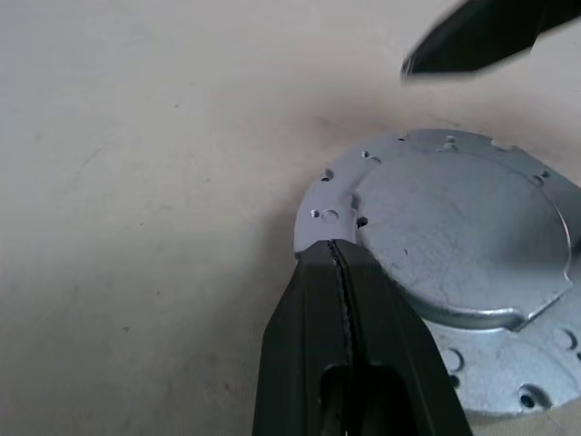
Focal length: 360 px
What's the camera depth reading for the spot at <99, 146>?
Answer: 151 millimeters
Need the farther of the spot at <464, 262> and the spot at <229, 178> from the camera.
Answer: The spot at <229, 178>
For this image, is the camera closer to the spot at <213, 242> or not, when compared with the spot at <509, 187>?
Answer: No
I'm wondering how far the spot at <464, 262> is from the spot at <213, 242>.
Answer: 81 millimeters
